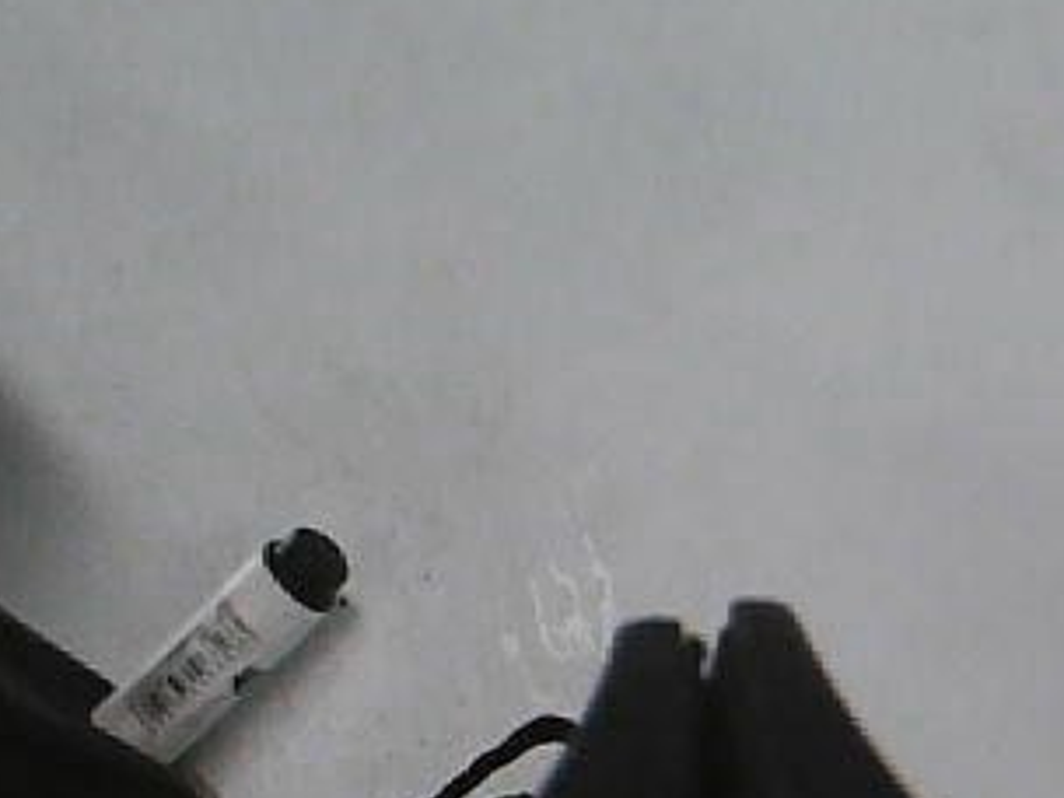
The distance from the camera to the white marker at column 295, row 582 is 29.5cm.
